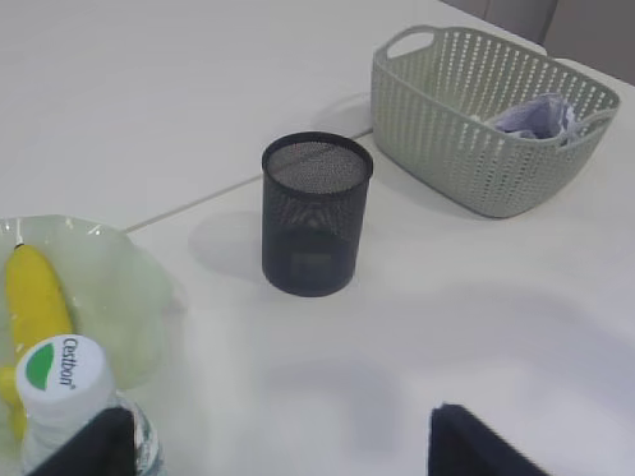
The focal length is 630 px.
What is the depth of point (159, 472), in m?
0.280
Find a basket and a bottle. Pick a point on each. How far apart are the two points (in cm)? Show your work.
Basket: pixel (461, 69), depth: about 68.2 cm
Bottle: pixel (67, 386), depth: about 22.2 cm
Offset across the image: about 38.5 cm
Depth offset = 68.2 - 22.2 = 46.0 cm
Total distance = sqrt(offset across the image^2 + depth offset^2) = sqrt(38.5^2 + 46.0^2) = 60.0 cm
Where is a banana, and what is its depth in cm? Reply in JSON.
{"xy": [37, 309], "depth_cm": 43.0}
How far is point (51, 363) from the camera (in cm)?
22.8
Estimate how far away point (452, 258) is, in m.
0.542
